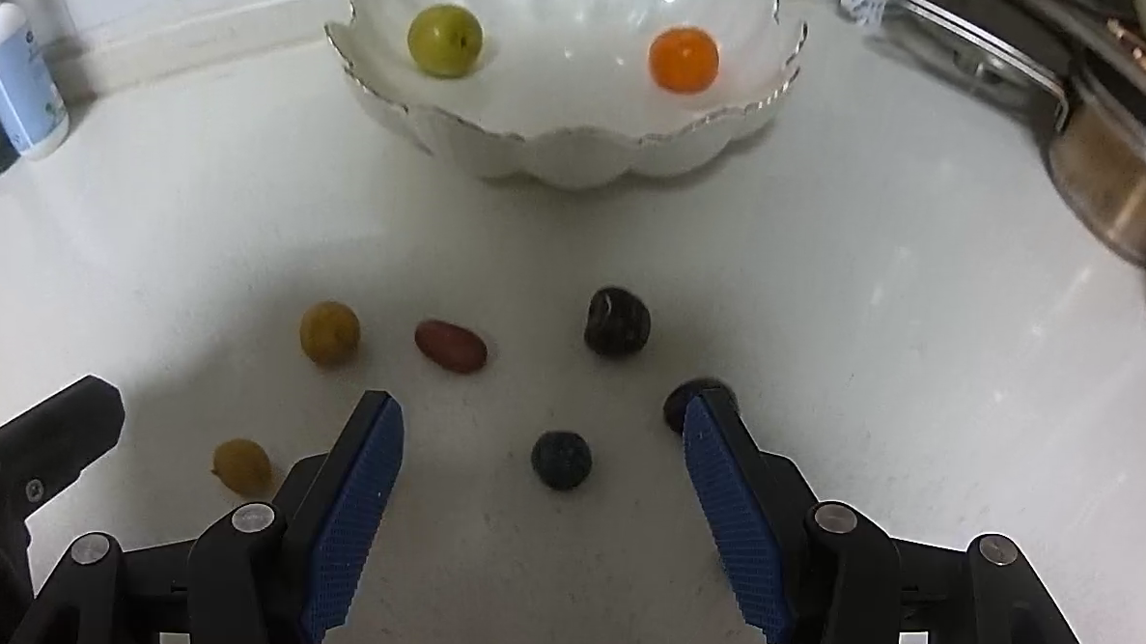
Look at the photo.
Cutting a taut straight cable from the camera to each object, which object, the green fruit seen at (x=446, y=32) or the dark fruit seen at (x=564, y=460), gets the longer cable?
the green fruit
In a depth map where nearer surfaces are rendered brighter, which of the green fruit seen at (x=446, y=32) or the dark fruit seen at (x=564, y=460) would appear brighter?
the dark fruit
